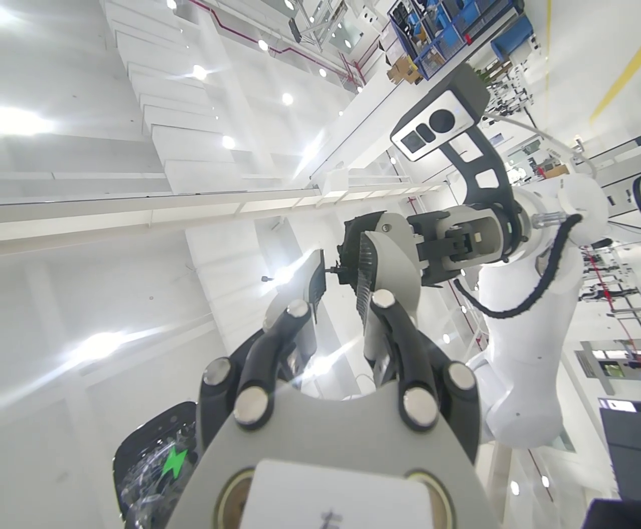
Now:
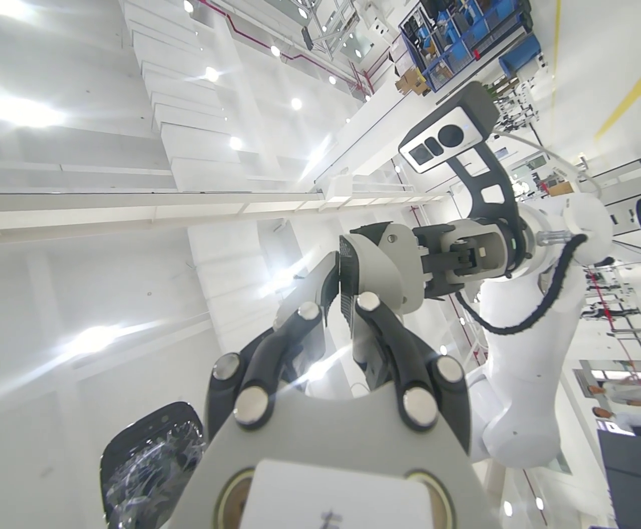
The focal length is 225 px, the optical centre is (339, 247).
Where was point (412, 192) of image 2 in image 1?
[409, 183]
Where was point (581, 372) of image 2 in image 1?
[582, 353]
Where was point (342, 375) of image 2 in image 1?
[348, 369]
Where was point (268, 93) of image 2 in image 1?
[258, 89]
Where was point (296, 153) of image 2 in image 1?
[290, 149]
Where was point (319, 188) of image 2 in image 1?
[315, 183]
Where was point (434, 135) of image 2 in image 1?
[426, 121]
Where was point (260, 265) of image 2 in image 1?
[260, 264]
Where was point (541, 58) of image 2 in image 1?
[533, 40]
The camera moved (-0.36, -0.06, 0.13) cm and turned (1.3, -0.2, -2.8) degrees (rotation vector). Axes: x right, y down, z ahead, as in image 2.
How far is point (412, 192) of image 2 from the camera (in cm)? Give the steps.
Match in image 1: (409, 183)
Lens distortion: small
Without the rotation = (409, 183) rotated by (-1.3, 0.2, 2.8) degrees = (412, 192)
Shift in x = 412 − 412 = 0 px, too small to triangulate
Estimated depth ≈ 716.4 cm
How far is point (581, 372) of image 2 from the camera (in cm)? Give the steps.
Match in image 1: (582, 353)
Lens distortion: small
Without the rotation = (582, 353) rotated by (-1.3, 0.2, 2.8) degrees = (581, 372)
Shift in x = 581 − 581 = 0 px, too small to triangulate
Estimated depth ≈ 596.3 cm
